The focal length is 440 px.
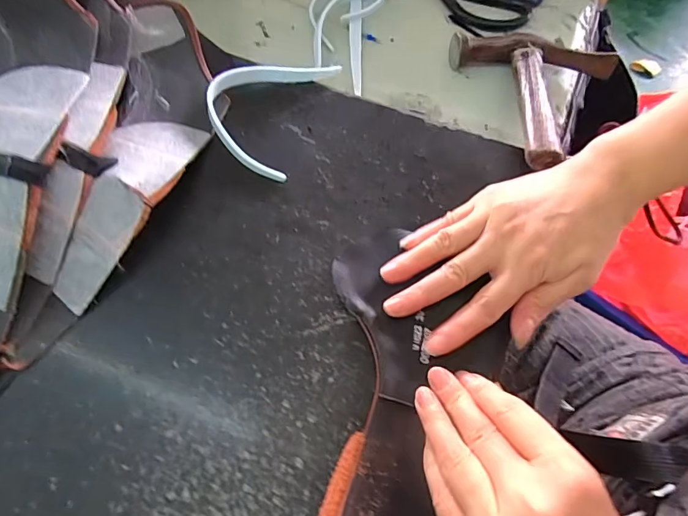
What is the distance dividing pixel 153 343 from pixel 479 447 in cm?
19.2

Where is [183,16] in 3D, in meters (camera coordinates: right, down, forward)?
(-0.124, -0.188, 0.340)

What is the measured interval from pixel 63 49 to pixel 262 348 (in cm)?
23.1

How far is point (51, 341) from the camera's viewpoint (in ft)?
0.856

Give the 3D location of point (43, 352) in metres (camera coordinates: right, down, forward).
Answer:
(-0.177, 0.056, 0.258)

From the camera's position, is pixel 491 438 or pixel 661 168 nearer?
pixel 491 438

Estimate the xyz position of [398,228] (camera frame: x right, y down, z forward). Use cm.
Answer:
(3.7, -2.0, 30.0)

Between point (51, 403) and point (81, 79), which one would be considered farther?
point (81, 79)

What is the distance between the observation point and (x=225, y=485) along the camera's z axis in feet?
0.759

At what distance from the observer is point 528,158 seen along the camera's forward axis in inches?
12.23

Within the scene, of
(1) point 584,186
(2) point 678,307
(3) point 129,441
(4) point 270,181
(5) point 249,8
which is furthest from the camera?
(2) point 678,307

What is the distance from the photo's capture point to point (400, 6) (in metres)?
0.449

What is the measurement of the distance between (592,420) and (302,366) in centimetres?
24.5

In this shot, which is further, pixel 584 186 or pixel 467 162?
pixel 467 162

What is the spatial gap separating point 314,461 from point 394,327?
0.287ft

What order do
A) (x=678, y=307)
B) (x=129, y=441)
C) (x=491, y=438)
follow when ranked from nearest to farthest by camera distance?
(x=491, y=438), (x=129, y=441), (x=678, y=307)

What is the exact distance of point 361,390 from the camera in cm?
25.4

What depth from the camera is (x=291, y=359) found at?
0.261m

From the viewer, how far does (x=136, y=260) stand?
28.5 centimetres

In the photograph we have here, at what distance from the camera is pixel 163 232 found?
29.6 cm

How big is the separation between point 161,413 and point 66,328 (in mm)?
81

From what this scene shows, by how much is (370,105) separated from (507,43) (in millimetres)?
151

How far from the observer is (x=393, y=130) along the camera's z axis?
340mm
